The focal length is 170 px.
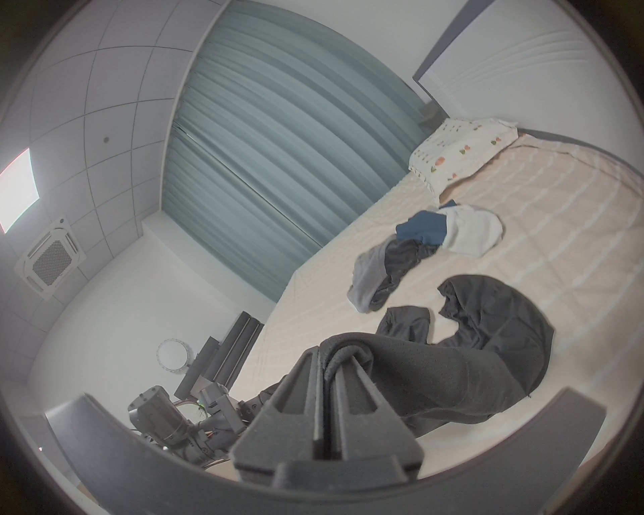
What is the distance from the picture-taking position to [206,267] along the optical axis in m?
2.61

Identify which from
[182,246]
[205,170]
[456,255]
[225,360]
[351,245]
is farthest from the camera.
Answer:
[182,246]

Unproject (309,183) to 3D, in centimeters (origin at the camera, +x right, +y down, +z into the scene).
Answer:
(-11.7, -72.6, 161.7)

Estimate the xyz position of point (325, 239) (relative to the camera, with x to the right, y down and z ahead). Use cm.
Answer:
(4.4, -20.5, 196.9)

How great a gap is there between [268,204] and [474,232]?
1902mm

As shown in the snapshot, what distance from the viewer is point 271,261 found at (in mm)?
2420

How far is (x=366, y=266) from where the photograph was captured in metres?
0.52

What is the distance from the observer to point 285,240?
6.962 feet

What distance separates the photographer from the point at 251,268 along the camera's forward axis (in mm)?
2657

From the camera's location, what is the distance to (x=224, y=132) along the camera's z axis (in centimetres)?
144.5

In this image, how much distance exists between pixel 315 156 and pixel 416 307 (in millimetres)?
1526

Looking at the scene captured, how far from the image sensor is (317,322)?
755mm

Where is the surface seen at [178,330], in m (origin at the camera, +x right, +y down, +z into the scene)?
(-2.206, 1.118, 2.090)

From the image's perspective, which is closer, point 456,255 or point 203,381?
point 456,255

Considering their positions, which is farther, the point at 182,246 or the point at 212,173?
the point at 182,246

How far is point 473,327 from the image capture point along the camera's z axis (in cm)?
23.9

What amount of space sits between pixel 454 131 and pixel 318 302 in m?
1.12

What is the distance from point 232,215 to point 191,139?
112.3 cm

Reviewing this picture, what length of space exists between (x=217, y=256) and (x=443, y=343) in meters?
3.22

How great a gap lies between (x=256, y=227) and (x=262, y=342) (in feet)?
4.74

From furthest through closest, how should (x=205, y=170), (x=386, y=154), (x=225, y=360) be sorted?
(x=225, y=360) > (x=205, y=170) > (x=386, y=154)

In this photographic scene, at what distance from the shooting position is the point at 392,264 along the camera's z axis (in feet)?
1.65
